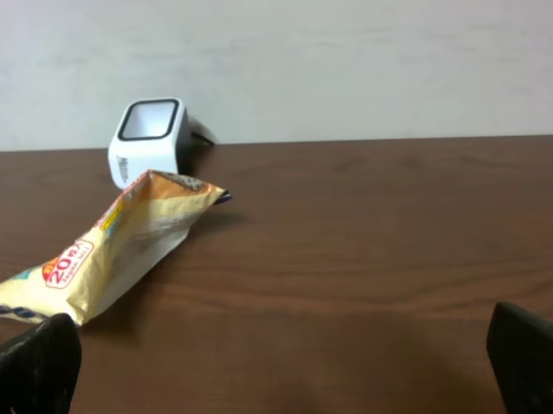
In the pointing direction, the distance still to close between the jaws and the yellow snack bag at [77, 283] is 156 mm.
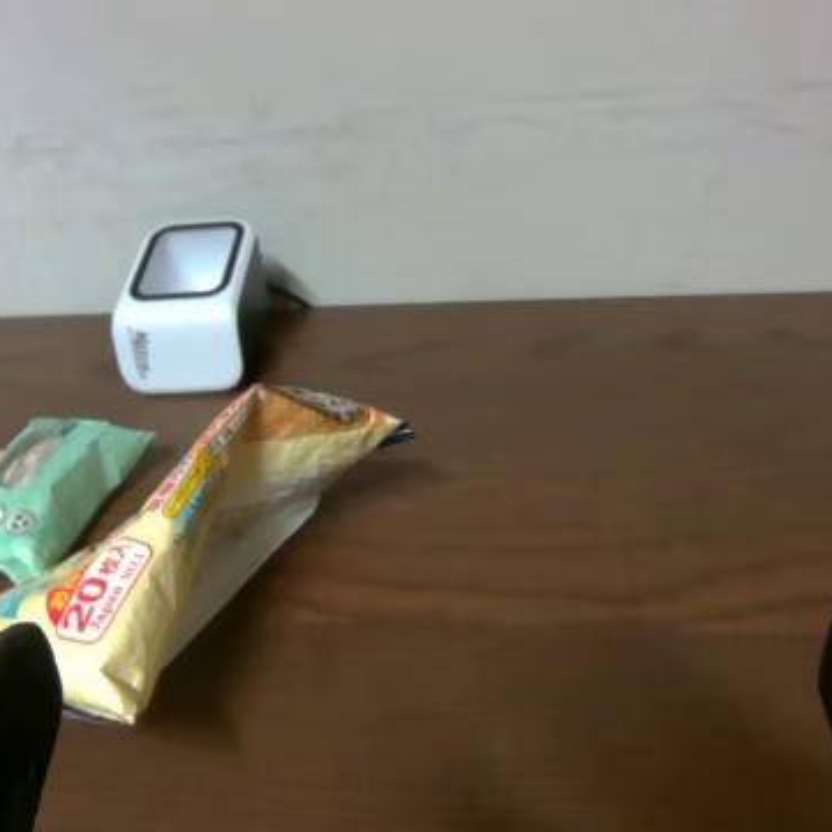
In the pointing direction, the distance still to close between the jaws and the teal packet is 232 mm.
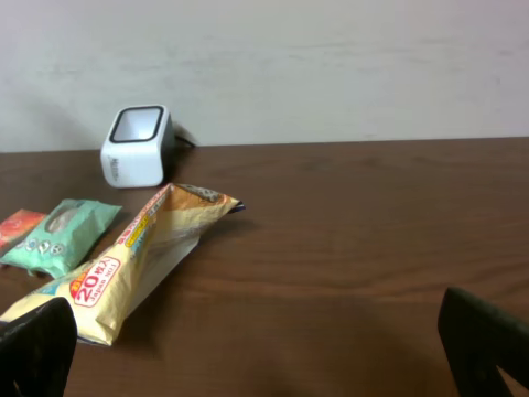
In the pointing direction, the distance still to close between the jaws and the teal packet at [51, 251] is 228 mm.
